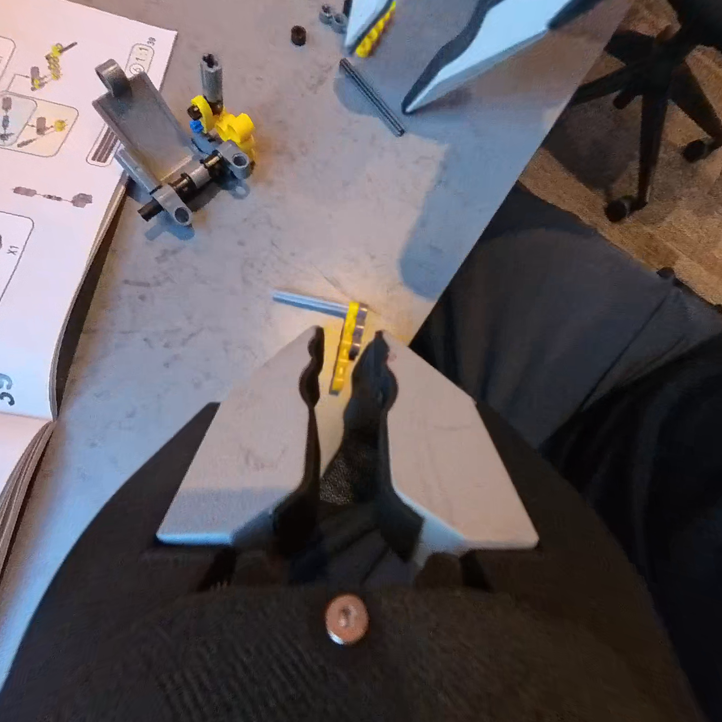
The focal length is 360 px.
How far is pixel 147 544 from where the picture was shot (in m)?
0.061

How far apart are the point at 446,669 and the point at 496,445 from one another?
0.047m

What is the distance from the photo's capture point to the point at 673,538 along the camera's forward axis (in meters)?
0.185

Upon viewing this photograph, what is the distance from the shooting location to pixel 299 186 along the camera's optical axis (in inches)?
6.64

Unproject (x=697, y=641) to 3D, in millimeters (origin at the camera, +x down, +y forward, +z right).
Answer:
(125, 163, 149)

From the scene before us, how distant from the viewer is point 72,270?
0.429 feet

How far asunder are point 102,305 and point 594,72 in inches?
61.54

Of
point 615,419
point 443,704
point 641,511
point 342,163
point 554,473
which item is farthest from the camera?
point 615,419

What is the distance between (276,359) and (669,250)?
55.26 inches

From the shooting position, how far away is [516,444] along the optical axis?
8.3 centimetres

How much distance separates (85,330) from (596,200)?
1.324 meters

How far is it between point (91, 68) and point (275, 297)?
13.2 cm

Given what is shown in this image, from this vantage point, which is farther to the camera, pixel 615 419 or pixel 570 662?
pixel 615 419

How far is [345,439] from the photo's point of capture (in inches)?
5.88

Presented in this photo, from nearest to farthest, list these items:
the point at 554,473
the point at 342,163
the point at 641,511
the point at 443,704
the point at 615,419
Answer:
the point at 443,704, the point at 554,473, the point at 342,163, the point at 641,511, the point at 615,419

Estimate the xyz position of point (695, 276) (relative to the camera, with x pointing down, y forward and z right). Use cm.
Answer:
(-24.8, 110.4, 98.8)

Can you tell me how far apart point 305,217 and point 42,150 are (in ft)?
0.354

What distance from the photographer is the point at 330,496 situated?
14.5 cm

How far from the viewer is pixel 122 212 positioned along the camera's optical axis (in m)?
0.150

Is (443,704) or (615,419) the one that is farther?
(615,419)

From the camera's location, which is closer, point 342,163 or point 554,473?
point 554,473

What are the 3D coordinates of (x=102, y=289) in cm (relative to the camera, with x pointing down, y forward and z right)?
(-2.9, 14.2, -10.4)

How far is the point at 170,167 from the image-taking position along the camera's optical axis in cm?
15.3
